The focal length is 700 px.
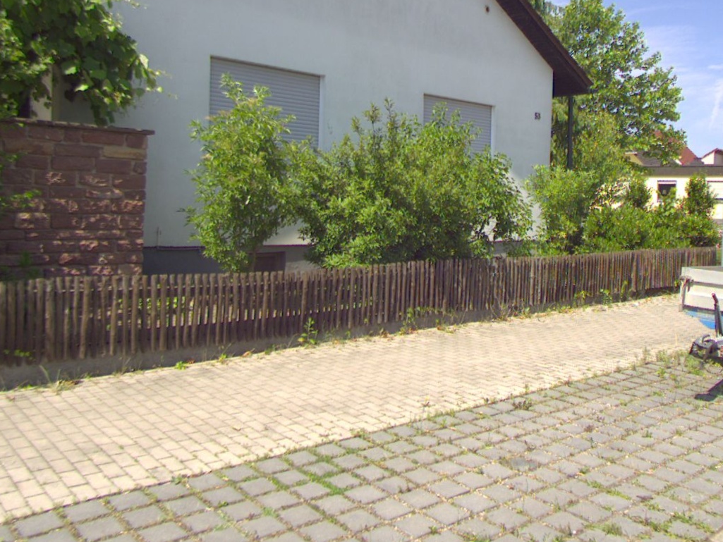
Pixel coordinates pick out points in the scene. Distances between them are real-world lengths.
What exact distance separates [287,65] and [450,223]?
3567 millimetres

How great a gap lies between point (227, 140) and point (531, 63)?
800 cm

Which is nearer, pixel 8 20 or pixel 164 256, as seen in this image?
pixel 8 20

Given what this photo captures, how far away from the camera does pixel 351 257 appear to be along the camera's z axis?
26.6 ft

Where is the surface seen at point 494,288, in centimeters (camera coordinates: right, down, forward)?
(165, 21, 871)

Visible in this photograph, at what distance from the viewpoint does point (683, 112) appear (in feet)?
96.3

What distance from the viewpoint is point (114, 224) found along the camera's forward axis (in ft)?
24.6

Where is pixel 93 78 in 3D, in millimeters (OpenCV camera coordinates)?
(-2900, -2010, 7521)

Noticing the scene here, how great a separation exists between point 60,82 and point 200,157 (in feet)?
6.24

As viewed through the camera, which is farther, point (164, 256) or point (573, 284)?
point (573, 284)

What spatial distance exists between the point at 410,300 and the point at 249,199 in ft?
6.74

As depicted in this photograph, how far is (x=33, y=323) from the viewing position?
17.6 feet

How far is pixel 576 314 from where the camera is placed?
9.19 m

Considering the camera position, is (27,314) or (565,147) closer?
(27,314)

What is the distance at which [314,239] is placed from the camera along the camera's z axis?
8552 millimetres

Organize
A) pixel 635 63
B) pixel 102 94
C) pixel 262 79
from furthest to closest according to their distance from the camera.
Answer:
pixel 635 63 > pixel 262 79 > pixel 102 94

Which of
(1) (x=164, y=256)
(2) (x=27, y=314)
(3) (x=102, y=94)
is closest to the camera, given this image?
(2) (x=27, y=314)

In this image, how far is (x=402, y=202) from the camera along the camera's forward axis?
7841 mm

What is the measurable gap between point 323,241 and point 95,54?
126 inches

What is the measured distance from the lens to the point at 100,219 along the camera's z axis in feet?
24.3

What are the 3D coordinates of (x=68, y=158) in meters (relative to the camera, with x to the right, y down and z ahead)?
(-2.97, -1.10, 7.13)

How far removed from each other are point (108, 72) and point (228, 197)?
6.10 ft

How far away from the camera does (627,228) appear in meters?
12.6
